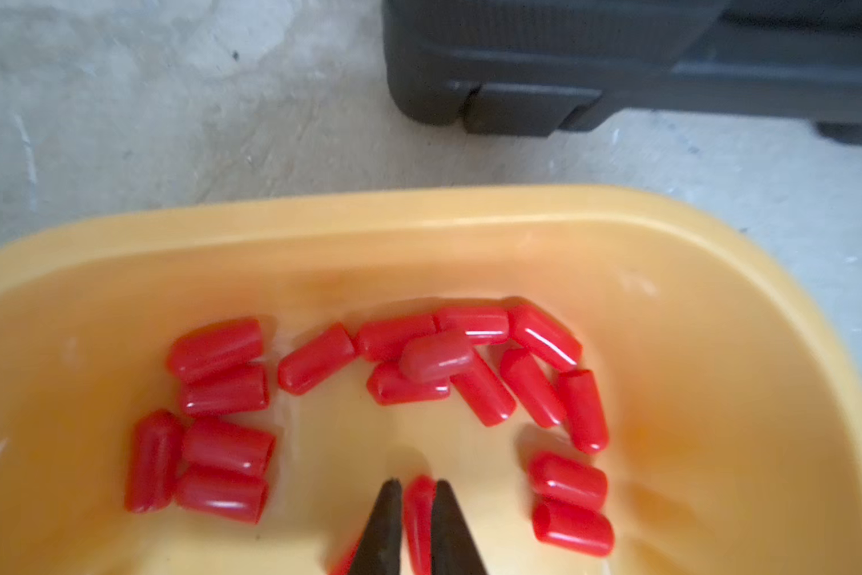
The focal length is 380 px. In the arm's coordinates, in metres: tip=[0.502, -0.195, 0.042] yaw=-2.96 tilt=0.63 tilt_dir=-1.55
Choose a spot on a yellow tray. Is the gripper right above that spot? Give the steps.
Yellow tray: at (752, 506)
Where the gripper would land: (412, 482)
Gap right in the image ≈ 0.061 m
Gap up in the image ≈ 0.007 m (measured in the arm's xy plane; from this camera angle, the point appears below the landing spot)
Image right, in the arm's axes = (cos(yaw), sin(yaw)) = (cos(-2.96), sin(-2.96)) = (-0.984, -0.181)
Image up, in the arm's axes = (-sin(yaw), cos(yaw)) = (0.181, -0.984)
Move = gap right * image right + gap up * image up = 0.061 * (-0.984, -0.181) + 0.007 * (0.181, -0.984) = (-0.059, -0.018) m
Target = tip + move = (0.502, -0.195) + (-0.059, -0.018) = (0.443, -0.213) m
Length of the move = sqrt((-0.059)^2 + (-0.018)^2) = 0.062 m
Lined up (within 0.02 m)? 0.062 >= 0.02, so no
